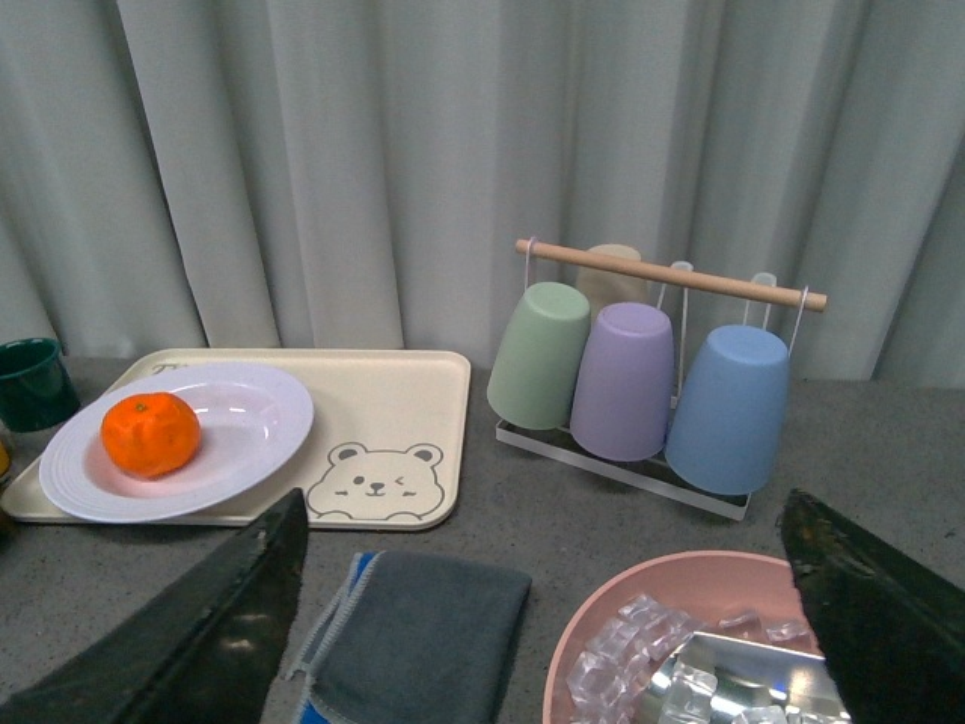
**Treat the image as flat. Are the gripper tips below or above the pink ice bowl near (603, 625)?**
Above.

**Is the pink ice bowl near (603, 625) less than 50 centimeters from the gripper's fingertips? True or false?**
True.

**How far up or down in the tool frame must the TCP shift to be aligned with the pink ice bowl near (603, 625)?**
20.1 centimeters down.

